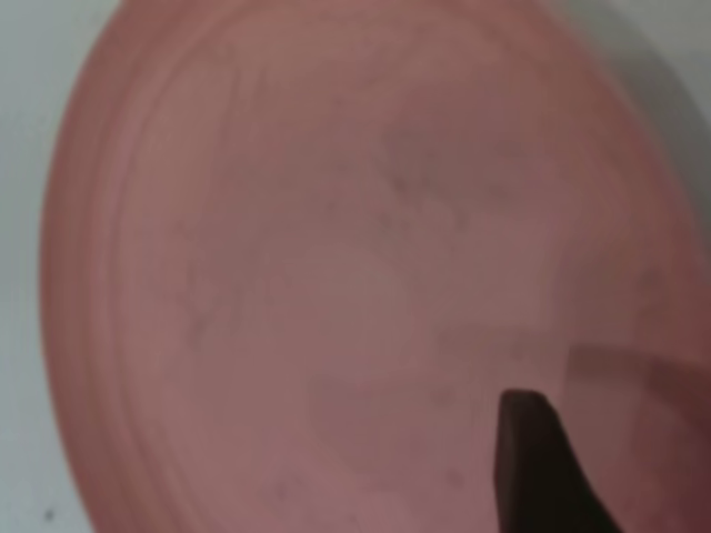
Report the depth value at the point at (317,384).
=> 18 cm.
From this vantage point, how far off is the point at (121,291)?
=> 23 cm.
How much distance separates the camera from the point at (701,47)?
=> 12 cm.
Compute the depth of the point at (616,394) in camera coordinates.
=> 13 cm.
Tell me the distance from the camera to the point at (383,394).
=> 17 cm.
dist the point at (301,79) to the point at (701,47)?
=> 9 cm.
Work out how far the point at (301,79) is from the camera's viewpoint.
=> 17 cm.
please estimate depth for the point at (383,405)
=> 17 cm.
